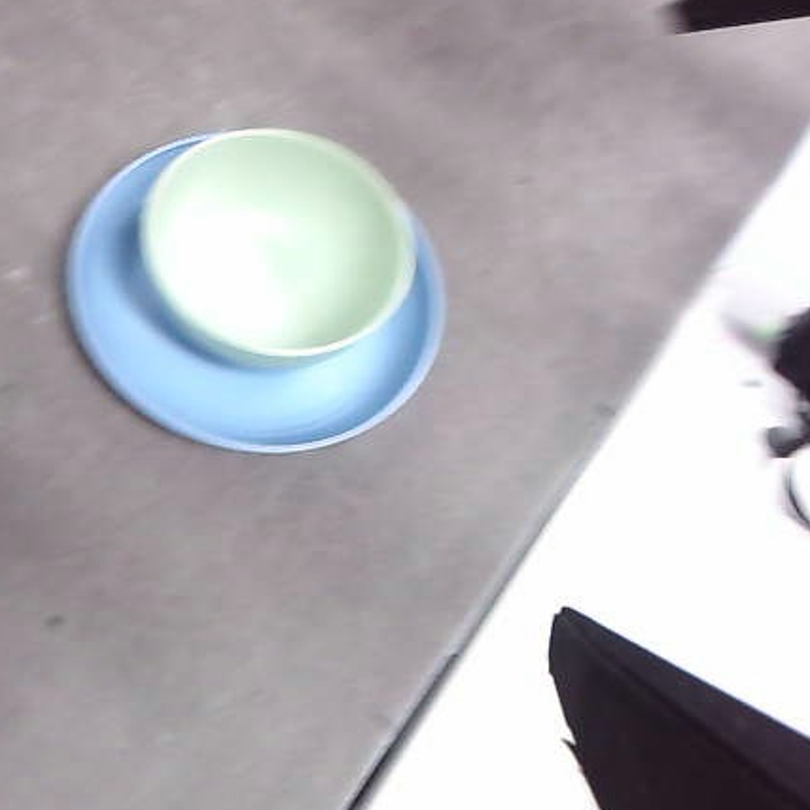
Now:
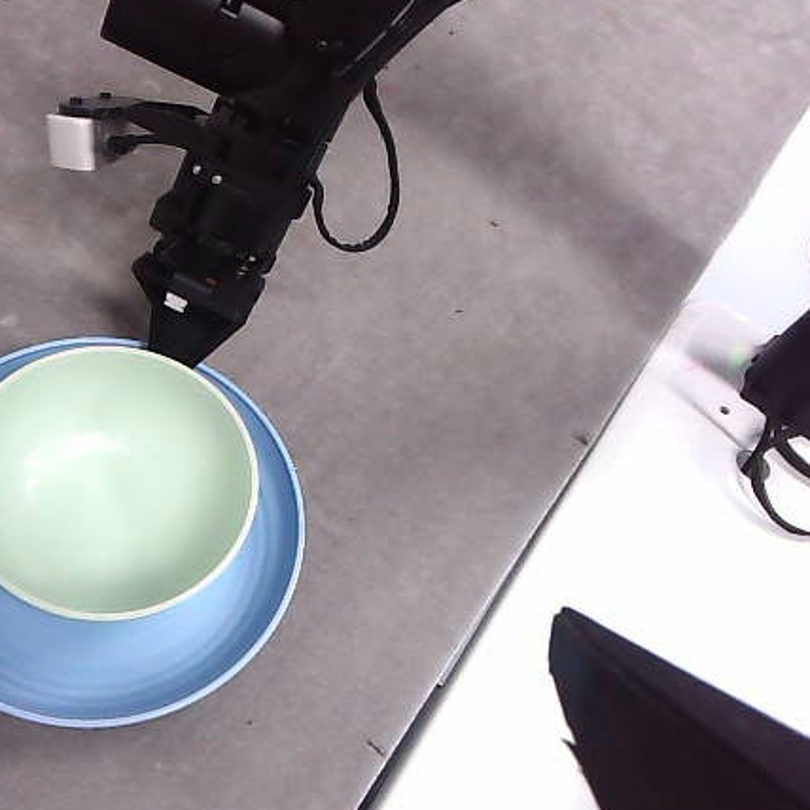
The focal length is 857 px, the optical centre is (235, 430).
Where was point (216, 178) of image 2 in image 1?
moved
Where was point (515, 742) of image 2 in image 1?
[524, 718]
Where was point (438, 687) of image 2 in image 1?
[453, 656]
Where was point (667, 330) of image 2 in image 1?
[696, 298]
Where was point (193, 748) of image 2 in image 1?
[201, 717]
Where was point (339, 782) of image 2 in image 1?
[346, 754]
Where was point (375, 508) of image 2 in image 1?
[391, 477]
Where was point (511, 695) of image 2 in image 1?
[522, 671]
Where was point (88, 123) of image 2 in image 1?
moved
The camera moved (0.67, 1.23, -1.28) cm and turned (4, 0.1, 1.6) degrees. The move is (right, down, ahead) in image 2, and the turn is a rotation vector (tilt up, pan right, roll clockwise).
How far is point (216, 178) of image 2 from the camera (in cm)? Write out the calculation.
In image 1: it moved, so can't triangulate
Estimated depth ≈ 38.5 cm
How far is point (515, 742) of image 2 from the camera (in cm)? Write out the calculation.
In image 1: (524, 718)
Lens distortion: small
Without the rotation = (524, 718) rotated by (-4, -0.1, -1.6) degrees = (539, 778)
Disparity in y = 778 - 742 = 36 px
Pixels from centre = 778 - 430 = 348 px
Depth = (focal length × move down - pixels from centre × move ahead) / disparity = (857 × 1.23 - 348 × (-1.28)) / 36 = (1054.11 - (-445.44)) / 36 = 1499.55 / 36 = 41.7 cm
